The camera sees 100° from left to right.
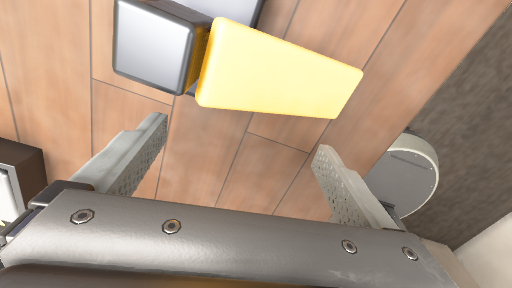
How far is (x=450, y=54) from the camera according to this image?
0.639ft

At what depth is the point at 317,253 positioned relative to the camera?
0.194ft

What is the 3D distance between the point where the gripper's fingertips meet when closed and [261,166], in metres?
0.116

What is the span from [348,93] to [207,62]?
4.81 inches

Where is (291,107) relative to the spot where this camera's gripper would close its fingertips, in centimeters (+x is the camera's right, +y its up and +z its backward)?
(3.3, 2.4, 0.0)

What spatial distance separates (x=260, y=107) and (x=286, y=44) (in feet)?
0.128

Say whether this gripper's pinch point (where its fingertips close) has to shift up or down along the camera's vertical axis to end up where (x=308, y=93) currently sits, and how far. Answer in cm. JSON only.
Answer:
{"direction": "up", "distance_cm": 3.4}

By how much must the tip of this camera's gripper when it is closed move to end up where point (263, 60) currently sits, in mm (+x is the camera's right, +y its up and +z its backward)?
(12, 44, 35)

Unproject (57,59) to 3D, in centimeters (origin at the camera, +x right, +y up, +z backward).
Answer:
(-18.6, 7.9, -20.3)

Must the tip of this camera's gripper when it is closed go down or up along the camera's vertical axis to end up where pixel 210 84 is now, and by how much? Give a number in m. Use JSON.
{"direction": "up", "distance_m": 0.029}

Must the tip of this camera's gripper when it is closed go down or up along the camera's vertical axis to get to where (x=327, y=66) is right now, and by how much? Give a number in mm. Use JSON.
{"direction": "up", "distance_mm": 50}

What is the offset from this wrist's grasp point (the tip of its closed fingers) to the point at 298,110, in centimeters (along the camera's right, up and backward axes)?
(3.9, 2.3, -0.6)

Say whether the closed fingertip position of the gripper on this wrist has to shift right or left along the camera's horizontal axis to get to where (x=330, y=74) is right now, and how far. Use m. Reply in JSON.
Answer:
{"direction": "right", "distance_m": 0.060}

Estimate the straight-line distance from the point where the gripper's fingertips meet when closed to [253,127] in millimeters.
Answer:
86

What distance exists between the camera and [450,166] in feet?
4.065

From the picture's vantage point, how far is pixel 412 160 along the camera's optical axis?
3.000 feet

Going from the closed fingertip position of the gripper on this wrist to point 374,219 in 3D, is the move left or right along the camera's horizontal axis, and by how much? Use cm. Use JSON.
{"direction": "right", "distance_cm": 6.0}

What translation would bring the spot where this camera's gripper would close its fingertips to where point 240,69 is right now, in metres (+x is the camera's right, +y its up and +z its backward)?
(-0.001, 0.038, 0.039)

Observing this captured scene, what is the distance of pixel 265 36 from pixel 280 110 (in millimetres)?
51

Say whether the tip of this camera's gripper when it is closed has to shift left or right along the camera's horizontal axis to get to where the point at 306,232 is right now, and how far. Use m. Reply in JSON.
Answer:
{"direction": "right", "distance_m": 0.023}
